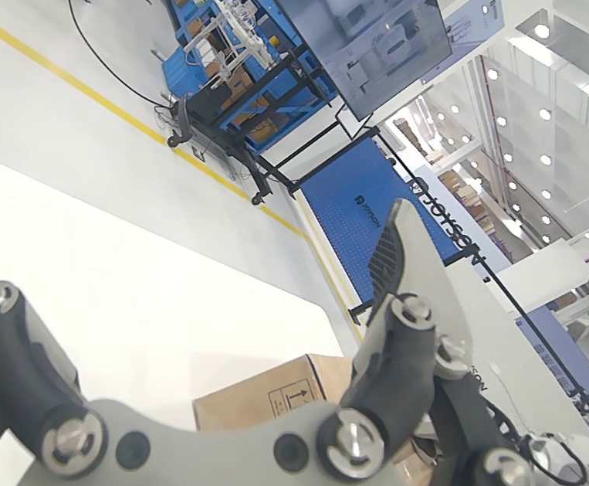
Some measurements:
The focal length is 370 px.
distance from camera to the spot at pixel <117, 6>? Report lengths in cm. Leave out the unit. 278.8
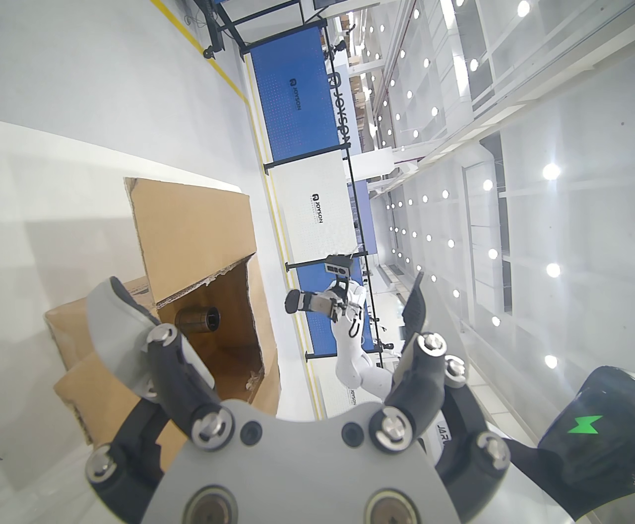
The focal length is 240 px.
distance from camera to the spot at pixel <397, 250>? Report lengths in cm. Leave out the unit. 726.0
